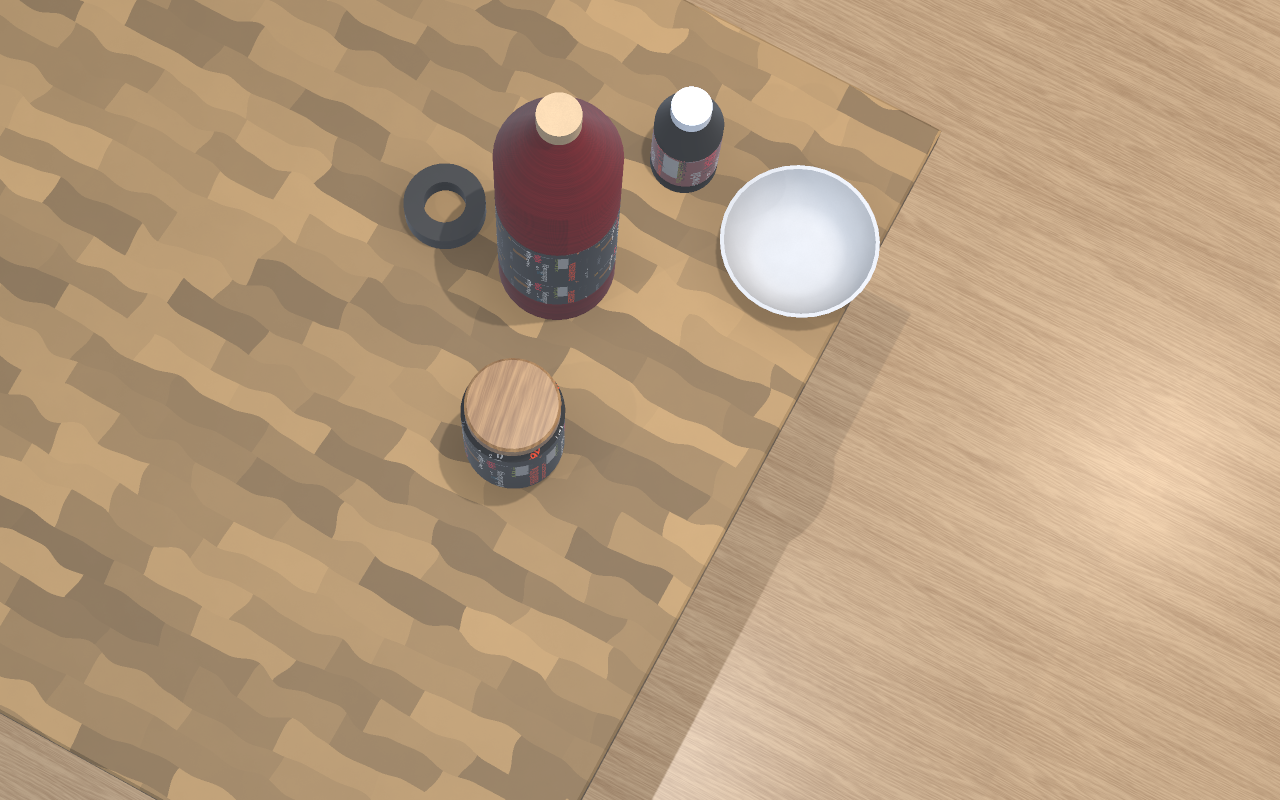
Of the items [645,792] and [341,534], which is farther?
[645,792]

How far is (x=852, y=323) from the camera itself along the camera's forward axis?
2755mm

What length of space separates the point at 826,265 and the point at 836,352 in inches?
30.76

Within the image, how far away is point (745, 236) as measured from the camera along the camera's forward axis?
196.7 centimetres

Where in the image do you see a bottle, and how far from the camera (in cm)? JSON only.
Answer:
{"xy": [557, 205], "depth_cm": 172.1}

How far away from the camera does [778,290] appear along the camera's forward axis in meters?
1.962

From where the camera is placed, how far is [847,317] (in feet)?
9.044

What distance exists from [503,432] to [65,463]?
34.0 centimetres

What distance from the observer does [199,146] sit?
1980mm

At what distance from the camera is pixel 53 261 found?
195.3cm

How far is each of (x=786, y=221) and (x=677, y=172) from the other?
96mm

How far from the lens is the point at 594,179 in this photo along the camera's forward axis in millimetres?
1717

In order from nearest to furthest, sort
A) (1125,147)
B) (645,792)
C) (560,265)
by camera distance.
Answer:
(560,265) → (645,792) → (1125,147)

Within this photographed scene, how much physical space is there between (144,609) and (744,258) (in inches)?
20.20

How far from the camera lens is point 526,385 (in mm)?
1829

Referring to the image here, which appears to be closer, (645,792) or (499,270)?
(499,270)

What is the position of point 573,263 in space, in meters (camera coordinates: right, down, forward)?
(-0.047, -0.096, 1.827)

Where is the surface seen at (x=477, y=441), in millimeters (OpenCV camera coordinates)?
(-114, 29, 1831)

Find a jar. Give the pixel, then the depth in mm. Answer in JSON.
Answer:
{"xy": [513, 423], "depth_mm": 1822}
